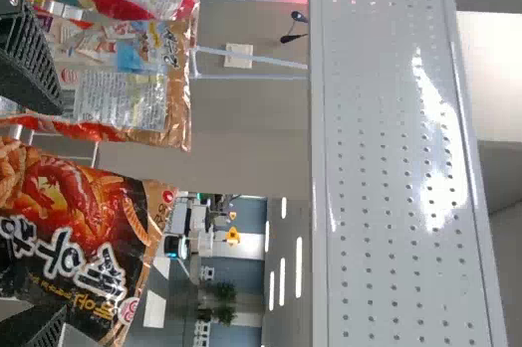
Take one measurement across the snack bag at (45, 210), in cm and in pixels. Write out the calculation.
Actual size ≈ 13.5 cm
Endpoints: (18, 298), (62, 159)
Size in pixels = √((62 − 18)² + (298 − 159)²) = 146 px
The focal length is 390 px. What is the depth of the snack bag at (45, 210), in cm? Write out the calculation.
Distance from the camera = focal length × actual size / size in pixels = 390 × 13.5 / 146 = 36.1 cm
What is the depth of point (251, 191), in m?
2.081
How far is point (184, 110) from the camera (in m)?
0.423
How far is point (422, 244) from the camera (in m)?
0.408
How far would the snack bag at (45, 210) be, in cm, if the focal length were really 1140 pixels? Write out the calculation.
Distance from the camera = focal length × actual size / size in pixels = 1140 × 13.5 / 146 = 105.4 cm
